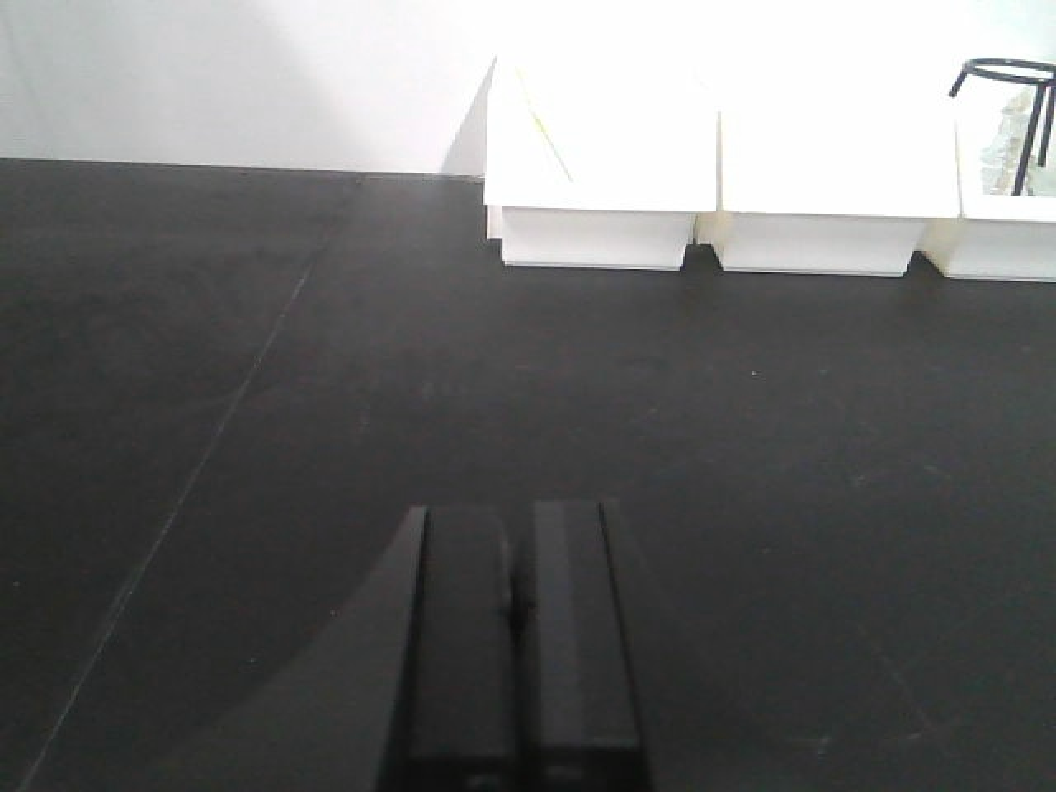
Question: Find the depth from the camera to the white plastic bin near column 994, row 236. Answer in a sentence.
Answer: The depth is 55.2 centimetres.

